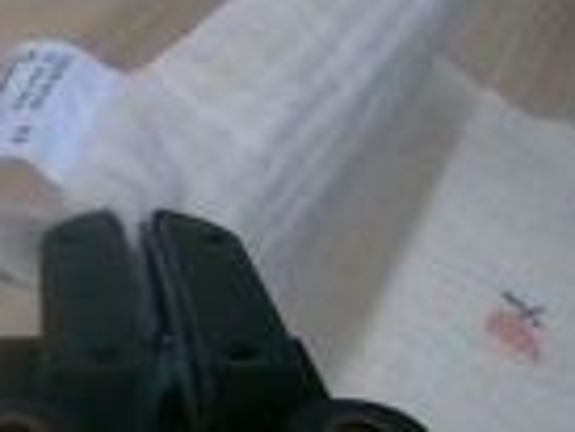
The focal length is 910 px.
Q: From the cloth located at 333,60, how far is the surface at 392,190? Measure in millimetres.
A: Approximately 120 mm
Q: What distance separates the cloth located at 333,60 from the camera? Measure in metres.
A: Approximately 0.203 m
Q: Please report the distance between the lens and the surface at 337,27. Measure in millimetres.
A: Approximately 207 mm
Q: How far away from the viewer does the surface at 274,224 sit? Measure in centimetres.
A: Approximately 18.6 cm
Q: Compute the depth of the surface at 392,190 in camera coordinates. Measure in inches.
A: Approximately 12.5 in
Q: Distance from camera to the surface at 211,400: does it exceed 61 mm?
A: Yes
